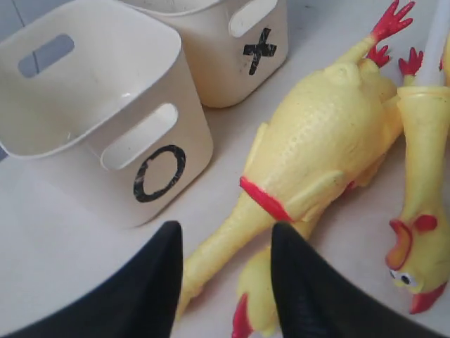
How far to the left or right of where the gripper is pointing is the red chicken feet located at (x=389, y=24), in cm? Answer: Right by 15 cm
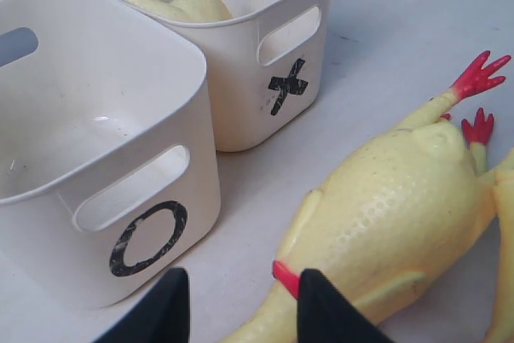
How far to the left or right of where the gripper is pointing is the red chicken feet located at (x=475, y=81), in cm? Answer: Right by 16 cm
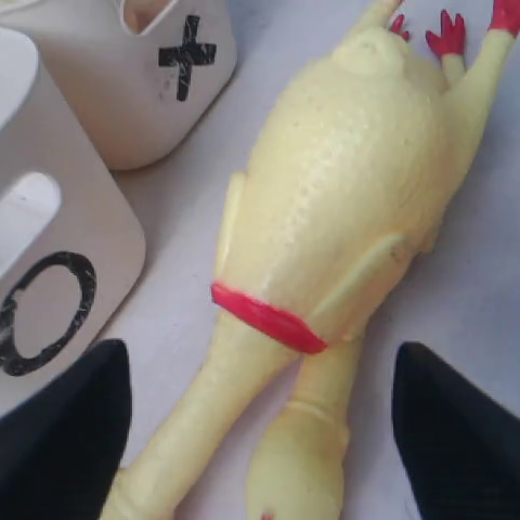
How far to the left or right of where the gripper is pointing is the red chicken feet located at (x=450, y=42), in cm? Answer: Right by 13 cm
